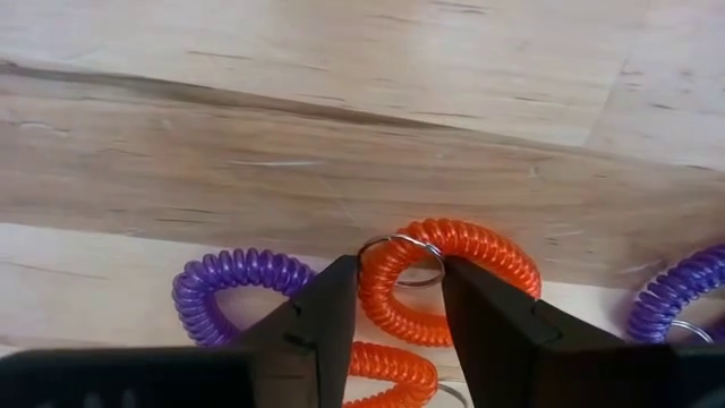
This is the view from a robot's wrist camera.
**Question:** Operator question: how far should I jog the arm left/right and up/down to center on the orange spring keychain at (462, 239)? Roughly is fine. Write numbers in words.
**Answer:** right by two centimetres, up by one centimetre

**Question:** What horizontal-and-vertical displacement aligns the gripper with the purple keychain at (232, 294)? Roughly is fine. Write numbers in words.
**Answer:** left by five centimetres, down by one centimetre

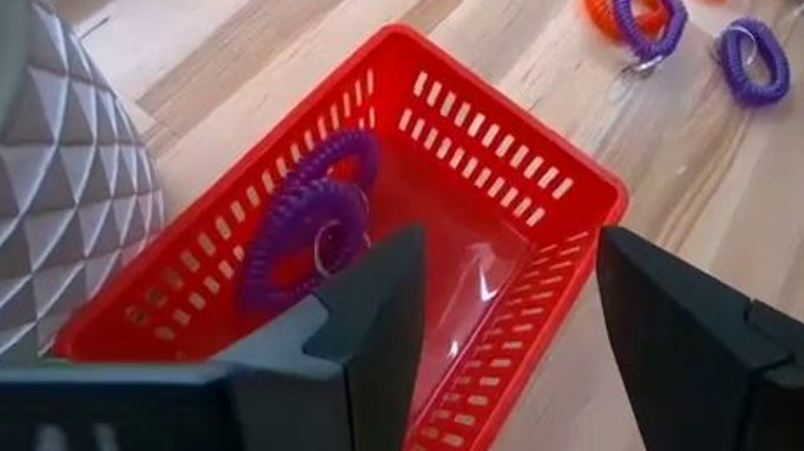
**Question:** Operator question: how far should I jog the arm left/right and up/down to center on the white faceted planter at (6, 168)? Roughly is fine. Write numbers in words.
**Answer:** left by ten centimetres, up by two centimetres

